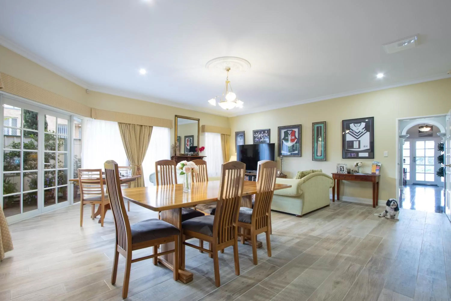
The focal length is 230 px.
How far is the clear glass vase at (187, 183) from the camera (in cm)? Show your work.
Endpoints: (187, 173), (186, 192)
Real size ≈ 20.0 cm
Apparent size = √((187 − 186)² + (192 − 173)²) = 19 px
Depth = focal length × real size / apparent size = 230 × 20.0 / 19 = 242.1 cm
